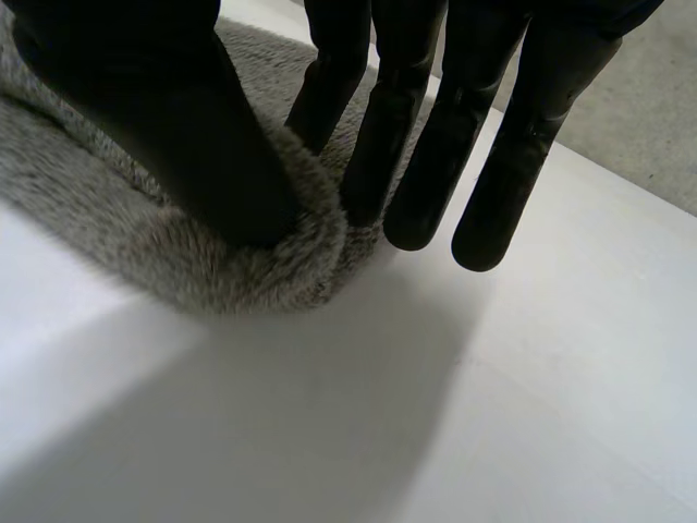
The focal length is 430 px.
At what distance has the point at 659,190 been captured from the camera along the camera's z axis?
562 millimetres

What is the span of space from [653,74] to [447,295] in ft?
1.63

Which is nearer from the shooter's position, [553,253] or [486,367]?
[486,367]

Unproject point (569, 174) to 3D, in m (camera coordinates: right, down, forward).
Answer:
(0.261, -0.097, 0.497)

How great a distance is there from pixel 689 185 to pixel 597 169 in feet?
0.38

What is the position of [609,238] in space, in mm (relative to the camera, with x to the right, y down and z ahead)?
(233, -18, 375)

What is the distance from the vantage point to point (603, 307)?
0.27 meters

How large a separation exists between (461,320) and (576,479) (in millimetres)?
84

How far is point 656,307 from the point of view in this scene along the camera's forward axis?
0.939 ft

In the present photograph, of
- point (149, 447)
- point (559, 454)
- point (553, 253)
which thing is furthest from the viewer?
point (553, 253)

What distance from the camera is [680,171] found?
0.54 meters

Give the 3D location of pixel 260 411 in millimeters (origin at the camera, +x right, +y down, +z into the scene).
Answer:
(-29, 53, 149)

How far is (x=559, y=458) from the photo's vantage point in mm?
174

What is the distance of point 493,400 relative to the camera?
0.608ft

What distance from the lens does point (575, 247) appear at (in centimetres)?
33.9

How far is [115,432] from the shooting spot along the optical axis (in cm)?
13.0

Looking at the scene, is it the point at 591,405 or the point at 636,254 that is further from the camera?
the point at 636,254

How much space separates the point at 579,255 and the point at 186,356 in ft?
0.98

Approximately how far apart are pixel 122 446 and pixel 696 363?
0.30 metres

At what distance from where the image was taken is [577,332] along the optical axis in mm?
240

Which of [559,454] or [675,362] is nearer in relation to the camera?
[559,454]

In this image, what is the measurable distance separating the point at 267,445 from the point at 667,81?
631mm

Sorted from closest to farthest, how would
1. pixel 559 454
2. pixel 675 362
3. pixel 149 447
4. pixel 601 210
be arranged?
1. pixel 149 447
2. pixel 559 454
3. pixel 675 362
4. pixel 601 210
